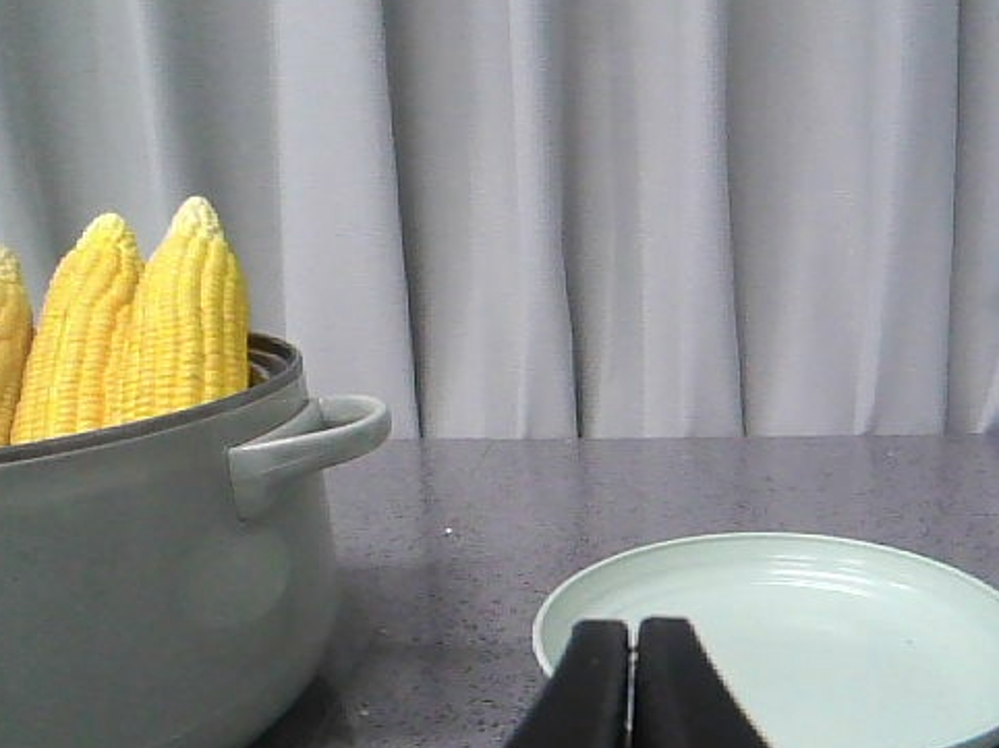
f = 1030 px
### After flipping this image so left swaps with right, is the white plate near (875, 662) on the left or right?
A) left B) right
A

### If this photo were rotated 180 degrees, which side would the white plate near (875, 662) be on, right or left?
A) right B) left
B

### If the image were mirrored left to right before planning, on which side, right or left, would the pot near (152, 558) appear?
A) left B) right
B

